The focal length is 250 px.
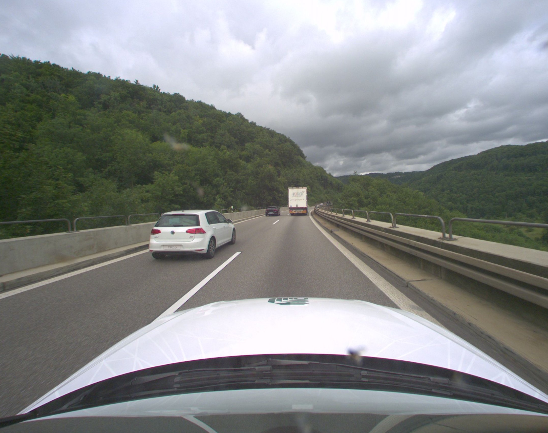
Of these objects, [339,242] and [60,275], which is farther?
[339,242]

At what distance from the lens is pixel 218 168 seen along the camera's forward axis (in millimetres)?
66104

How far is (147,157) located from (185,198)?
12.5 meters

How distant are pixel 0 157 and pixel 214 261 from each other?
9.39m

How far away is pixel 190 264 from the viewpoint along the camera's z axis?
5.82 m

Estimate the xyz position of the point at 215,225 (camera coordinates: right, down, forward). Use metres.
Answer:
(-1.83, 0.27, 7.91)

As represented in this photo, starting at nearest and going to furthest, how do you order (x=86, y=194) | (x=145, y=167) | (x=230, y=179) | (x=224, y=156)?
1. (x=86, y=194)
2. (x=145, y=167)
3. (x=230, y=179)
4. (x=224, y=156)

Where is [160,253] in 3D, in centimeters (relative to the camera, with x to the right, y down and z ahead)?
(-261, 82, 584)

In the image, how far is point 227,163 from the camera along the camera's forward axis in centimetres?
6914

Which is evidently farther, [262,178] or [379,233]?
[262,178]

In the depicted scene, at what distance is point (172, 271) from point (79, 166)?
54.1 metres

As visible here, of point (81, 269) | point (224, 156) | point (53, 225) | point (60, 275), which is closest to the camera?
point (60, 275)

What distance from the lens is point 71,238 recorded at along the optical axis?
7.13 metres

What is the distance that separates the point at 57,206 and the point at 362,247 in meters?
11.8

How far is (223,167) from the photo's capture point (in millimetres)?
66341

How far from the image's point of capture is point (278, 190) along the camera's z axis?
74.1m

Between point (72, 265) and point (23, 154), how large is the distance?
248 inches

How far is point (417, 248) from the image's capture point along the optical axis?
492 centimetres

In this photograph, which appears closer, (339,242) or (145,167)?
(339,242)

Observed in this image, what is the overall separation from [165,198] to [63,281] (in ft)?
170

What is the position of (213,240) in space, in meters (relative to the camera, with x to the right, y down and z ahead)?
(-1.79, 0.68, 7.46)

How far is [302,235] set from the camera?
1230cm

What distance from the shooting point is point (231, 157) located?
6838 centimetres
